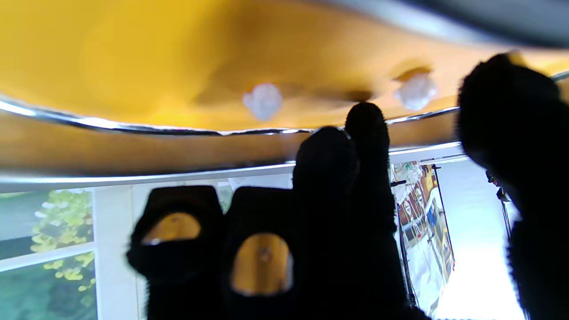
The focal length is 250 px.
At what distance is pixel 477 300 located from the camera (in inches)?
85.93

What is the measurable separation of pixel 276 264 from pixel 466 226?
2.864 meters

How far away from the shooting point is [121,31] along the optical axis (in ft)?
0.157

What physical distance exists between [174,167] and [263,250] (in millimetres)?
60

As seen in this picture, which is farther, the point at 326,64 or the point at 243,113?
the point at 243,113

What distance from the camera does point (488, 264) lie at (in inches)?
84.55

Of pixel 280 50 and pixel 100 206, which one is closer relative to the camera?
pixel 280 50

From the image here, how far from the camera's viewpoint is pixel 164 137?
105 millimetres

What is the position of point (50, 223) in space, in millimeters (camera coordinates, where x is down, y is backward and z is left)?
(79, -306, 287)

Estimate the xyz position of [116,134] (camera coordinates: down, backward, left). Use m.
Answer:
(-0.009, -0.093, 0.062)

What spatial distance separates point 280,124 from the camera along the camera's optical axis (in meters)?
0.120

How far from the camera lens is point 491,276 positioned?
6.997ft

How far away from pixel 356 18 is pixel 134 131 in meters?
0.089

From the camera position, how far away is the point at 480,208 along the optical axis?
221.8cm

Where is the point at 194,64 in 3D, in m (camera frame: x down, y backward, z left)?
(-0.024, -0.062, 0.022)

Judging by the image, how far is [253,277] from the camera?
68 mm

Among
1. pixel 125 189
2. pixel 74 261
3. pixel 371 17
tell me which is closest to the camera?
pixel 371 17

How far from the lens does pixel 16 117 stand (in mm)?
67

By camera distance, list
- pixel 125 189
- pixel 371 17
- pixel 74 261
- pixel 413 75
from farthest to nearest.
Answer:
pixel 125 189 → pixel 74 261 → pixel 413 75 → pixel 371 17

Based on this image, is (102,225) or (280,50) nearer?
(280,50)

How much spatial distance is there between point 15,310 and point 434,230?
2456mm

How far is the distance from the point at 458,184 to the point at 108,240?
278.4cm

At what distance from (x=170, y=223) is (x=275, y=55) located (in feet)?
0.187
